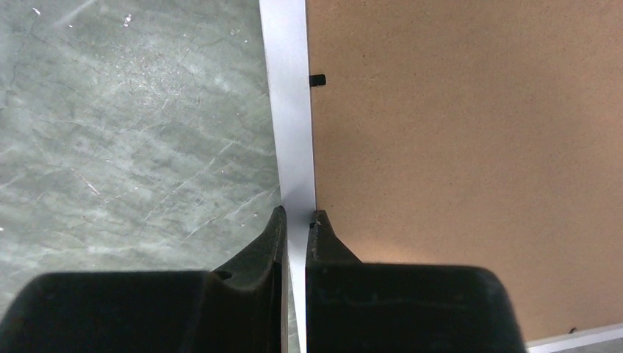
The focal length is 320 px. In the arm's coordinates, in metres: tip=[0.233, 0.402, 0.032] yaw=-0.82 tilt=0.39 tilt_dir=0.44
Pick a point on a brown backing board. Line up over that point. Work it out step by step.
Brown backing board: pixel (468, 102)
Where the gripper would land: (303, 201)
Error right in the image ≈ 0.081 m
Error up in the image ≈ 0.045 m
Image right, in the arm's axes = (cos(yaw), sin(yaw)) = (cos(-0.82), sin(-0.82)) = (0.682, -0.731)
Image up, in the arm's axes = (-sin(yaw), cos(yaw)) = (0.731, 0.682)
Move = error right * image right + error up * image up = 0.081 * (0.682, -0.731) + 0.045 * (0.731, 0.682) = (0.088, -0.029) m
Target = tip + move = (0.233, 0.402) + (0.088, -0.029) = (0.321, 0.373) m
Distance to move = sqrt(0.088^2 + (-0.029)^2) = 0.093 m
Lined up before the move (within 0.02 m)? 0.093 >= 0.02, so no
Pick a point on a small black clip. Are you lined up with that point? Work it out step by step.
Small black clip: pixel (317, 79)
Where the gripper would land: (303, 201)
Error right in the image ≈ 0.008 m
Error up in the image ≈ 0.058 m
Image right, in the arm's axes = (cos(yaw), sin(yaw)) = (cos(-0.82), sin(-0.82)) = (0.682, -0.731)
Image up, in the arm's axes = (-sin(yaw), cos(yaw)) = (0.731, 0.682)
Move = error right * image right + error up * image up = 0.008 * (0.682, -0.731) + 0.058 * (0.731, 0.682) = (0.048, 0.034) m
Target = tip + move = (0.233, 0.402) + (0.048, 0.034) = (0.281, 0.436) m
Distance to move = sqrt(0.048^2 + 0.034^2) = 0.059 m
Lined up (within 0.02 m)? 0.059 >= 0.02, so no
